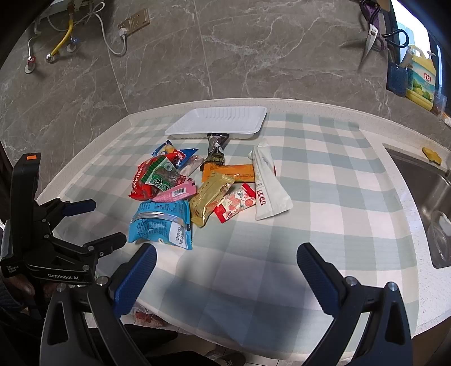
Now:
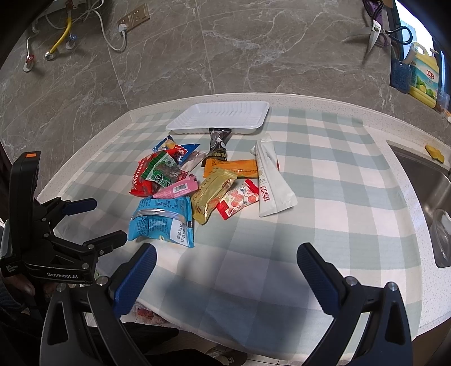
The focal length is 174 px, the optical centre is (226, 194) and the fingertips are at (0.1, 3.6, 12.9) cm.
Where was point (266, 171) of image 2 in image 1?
[263, 175]
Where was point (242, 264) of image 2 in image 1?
[240, 265]
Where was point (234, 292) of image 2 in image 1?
[232, 292]
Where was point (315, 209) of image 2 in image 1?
[310, 212]
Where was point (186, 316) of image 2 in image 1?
[185, 315]
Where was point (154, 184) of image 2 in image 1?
[154, 188]
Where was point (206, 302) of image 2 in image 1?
[205, 302]
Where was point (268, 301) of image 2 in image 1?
[265, 301]
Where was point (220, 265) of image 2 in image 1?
[218, 266]
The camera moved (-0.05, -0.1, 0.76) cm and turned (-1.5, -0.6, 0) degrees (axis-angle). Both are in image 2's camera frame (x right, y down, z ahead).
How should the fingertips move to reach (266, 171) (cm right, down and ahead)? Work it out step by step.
In image 1: (263, 175)
Lens distortion: small
With the camera's turn undone = (263, 175) rotated by (1.5, 0.6, 0) degrees = (265, 170)
Disparity in x = 265 − 266 = -1 px, too small to triangulate
Depth ≈ 25.9 cm
Right of the camera ≈ 6.2 cm
Down from the camera ≈ -3.5 cm
Offset = (right, down, depth) − fingertips = (6.2, -3.5, 25.9) − (0.1, 3.6, 12.9) = (6.1, -7.1, 13.0) cm
Would closing now pinch that exact spot? no
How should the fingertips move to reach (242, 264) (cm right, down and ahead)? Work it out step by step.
In image 1: (240, 265)
Lens distortion: small
With the camera's turn undone = (240, 265) rotated by (1.5, 0.6, 0) degrees = (242, 260)
Disparity in y = 260 − 264 = -4 px, too small to triangulate
Depth ≈ 19.2 cm
Right of the camera ≈ 2.0 cm
Down from the camera ≈ 8.2 cm
Offset = (right, down, depth) − fingertips = (2.0, 8.2, 19.2) − (0.1, 3.6, 12.9) = (1.9, 4.6, 6.3) cm
Would closing now pinch that exact spot? no
